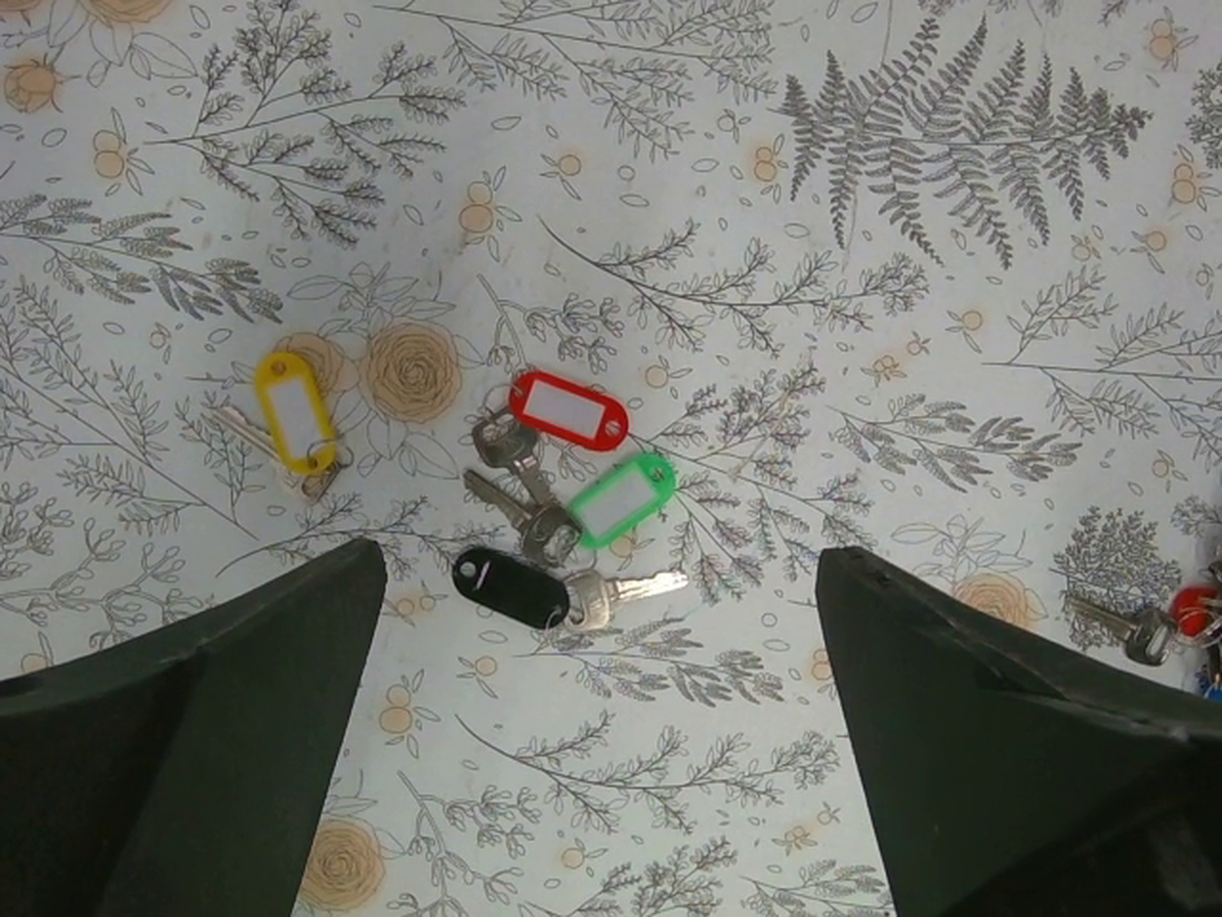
1. From the camera's view, is the claim 'the separate yellow-tagged key at [302, 434] is not left of the red tag at [554, 405]' mistaken? Answer in JSON.
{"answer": "yes"}
2. Which direction, right or left, in the image should the separate yellow-tagged key at [302, 434] be carried to place it onto the black tag at [489, 577]? Answer in JSON.
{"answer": "right"}
3. If paint floods the photo upward from the bottom, does the separate yellow-tagged key at [302, 434] stay clear of it longer than the black tag at [489, 577]? Answer in JSON.
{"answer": "yes"}
